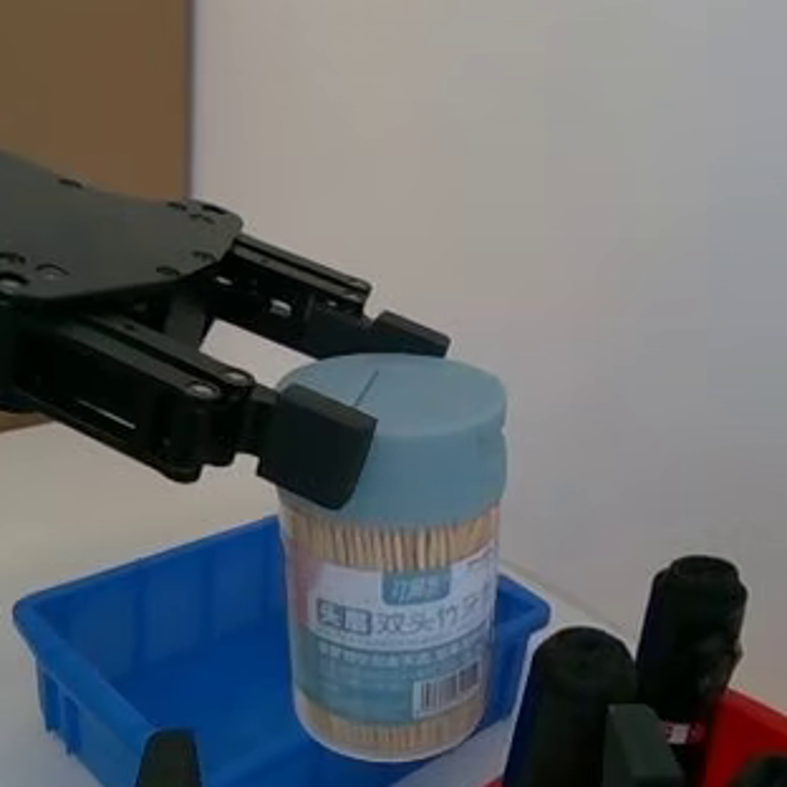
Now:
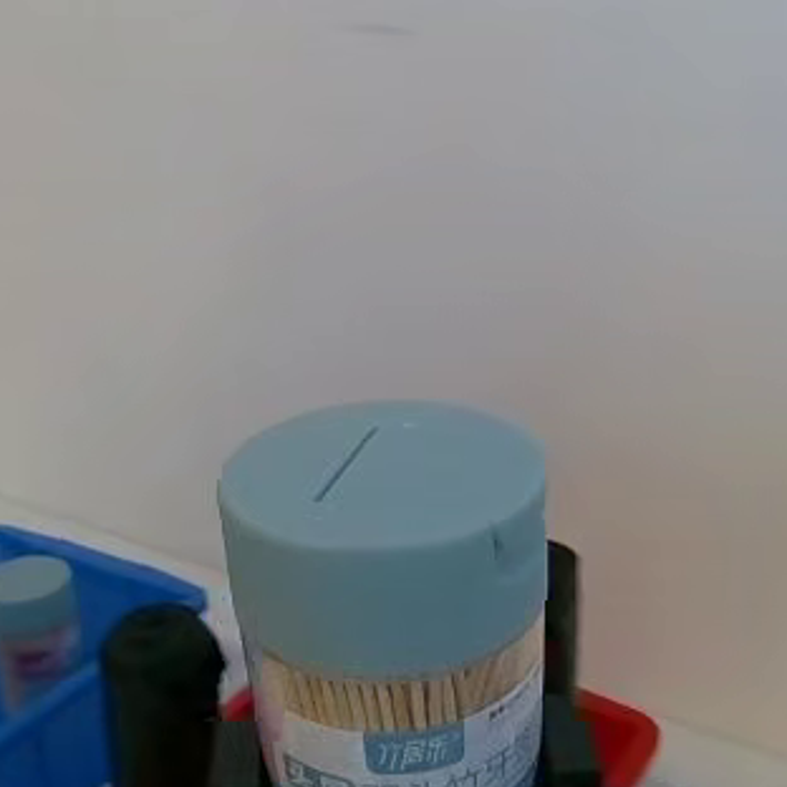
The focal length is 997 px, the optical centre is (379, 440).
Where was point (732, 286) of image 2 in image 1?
out of view
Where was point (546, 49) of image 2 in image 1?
out of view
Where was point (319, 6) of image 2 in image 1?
out of view
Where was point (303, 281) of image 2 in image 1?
[703, 324]
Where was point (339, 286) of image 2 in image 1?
[741, 336]
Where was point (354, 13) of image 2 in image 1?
out of view
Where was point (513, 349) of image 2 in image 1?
out of view
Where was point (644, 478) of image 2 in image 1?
out of view
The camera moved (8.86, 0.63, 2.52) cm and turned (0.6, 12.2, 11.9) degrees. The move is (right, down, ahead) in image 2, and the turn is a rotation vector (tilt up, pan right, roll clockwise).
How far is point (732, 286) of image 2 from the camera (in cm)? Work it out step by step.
Same point in image 1: out of view, so can't triangulate
Depth ~ 44.3 cm
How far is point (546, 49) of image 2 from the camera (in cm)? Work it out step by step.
Same point in image 1: out of view, so can't triangulate
Depth ~ 45.2 cm
